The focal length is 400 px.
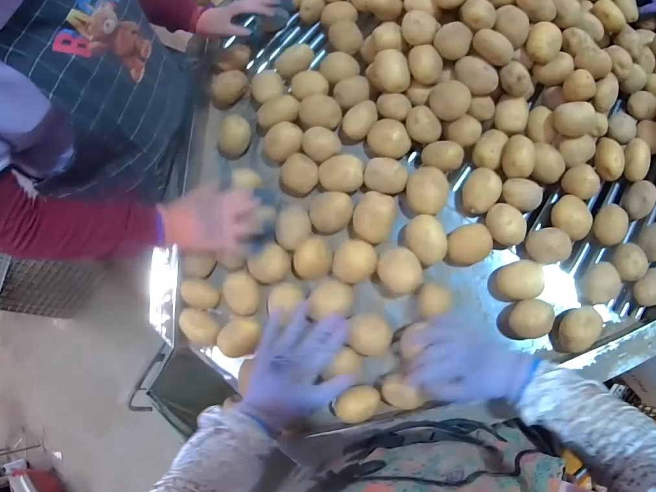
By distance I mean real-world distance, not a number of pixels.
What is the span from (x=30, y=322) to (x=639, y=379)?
92.28 inches

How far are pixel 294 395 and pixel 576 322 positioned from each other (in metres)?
0.40

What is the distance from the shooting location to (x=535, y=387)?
388mm

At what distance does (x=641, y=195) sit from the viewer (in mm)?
478

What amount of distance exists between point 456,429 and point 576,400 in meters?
0.15

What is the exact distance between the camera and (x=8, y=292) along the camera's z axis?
1120 millimetres

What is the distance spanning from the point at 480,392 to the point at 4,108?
0.64 metres

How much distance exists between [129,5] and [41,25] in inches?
5.68

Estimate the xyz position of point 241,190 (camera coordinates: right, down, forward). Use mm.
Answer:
(-129, -83, 583)

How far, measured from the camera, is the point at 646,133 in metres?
0.48

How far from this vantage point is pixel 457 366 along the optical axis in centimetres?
44.5

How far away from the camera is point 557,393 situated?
373 millimetres

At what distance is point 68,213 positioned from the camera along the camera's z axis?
427 mm

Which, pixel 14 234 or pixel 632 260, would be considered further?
pixel 632 260

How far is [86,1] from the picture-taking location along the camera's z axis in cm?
36.2

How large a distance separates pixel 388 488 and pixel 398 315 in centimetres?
31.5

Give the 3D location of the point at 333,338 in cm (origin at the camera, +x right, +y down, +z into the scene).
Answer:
(0.8, 12.5, 53.3)

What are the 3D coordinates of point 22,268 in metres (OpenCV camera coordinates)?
(-1.079, 0.080, 1.110)

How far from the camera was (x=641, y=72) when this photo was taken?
1.544 ft
